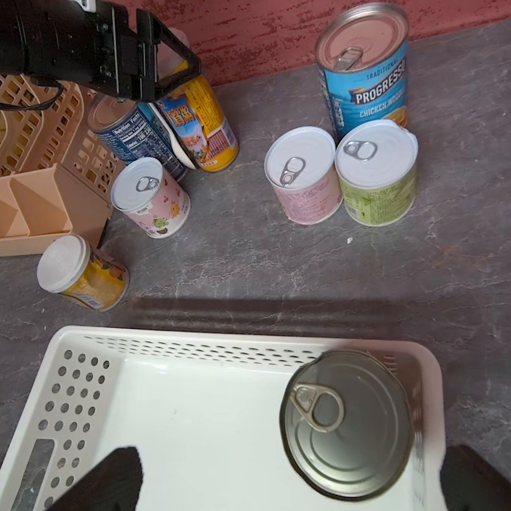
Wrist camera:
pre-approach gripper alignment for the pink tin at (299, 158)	11 millimetres right and 43 millimetres up
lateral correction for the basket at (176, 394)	left
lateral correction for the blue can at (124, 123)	191 millimetres left
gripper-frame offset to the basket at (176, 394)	115 millimetres left, 162 millimetres down and 191 millimetres forward
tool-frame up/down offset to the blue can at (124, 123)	71 millimetres up
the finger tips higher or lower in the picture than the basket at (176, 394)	lower
